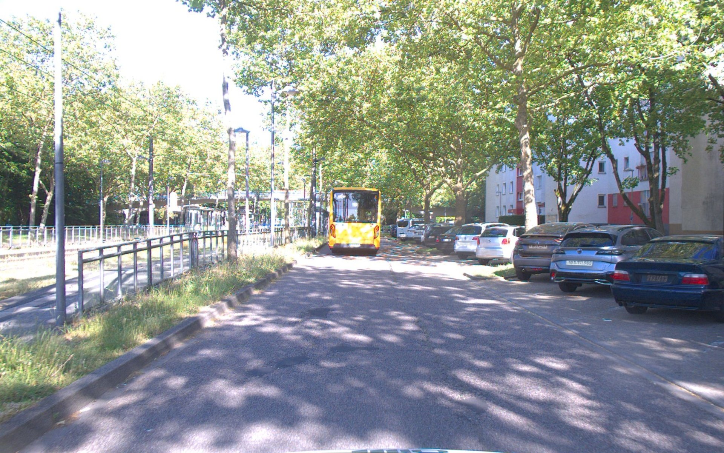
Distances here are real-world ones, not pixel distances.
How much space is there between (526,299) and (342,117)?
967 inches

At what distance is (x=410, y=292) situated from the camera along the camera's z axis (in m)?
13.8

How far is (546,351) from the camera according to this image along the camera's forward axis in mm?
7505

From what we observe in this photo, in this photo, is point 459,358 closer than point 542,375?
No

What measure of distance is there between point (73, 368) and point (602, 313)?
27.4 ft

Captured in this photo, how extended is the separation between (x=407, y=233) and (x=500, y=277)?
123 ft

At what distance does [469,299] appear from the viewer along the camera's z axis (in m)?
12.6

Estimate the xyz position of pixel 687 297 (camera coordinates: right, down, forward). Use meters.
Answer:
(4.87, 1.08, 9.27)

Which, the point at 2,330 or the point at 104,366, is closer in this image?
the point at 2,330

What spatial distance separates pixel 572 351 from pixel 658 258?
3.16 meters

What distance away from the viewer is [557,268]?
532 inches

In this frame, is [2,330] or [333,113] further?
[333,113]

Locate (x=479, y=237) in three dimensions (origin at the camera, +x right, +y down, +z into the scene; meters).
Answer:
(4.34, 0.55, 23.69)

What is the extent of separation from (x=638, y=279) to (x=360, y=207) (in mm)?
20169

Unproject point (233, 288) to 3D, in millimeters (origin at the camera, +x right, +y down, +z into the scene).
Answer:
(-2713, 1273, 12296)

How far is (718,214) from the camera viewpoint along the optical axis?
33.8 m

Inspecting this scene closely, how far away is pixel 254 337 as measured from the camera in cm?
815

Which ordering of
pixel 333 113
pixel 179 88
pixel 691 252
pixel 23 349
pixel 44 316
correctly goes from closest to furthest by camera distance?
pixel 23 349, pixel 44 316, pixel 691 252, pixel 333 113, pixel 179 88

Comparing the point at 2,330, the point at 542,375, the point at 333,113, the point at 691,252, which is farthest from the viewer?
the point at 333,113

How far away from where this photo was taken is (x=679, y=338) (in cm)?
811

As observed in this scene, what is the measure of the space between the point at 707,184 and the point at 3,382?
36649mm

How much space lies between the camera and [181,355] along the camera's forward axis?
694 centimetres

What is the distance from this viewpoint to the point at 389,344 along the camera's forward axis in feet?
25.5
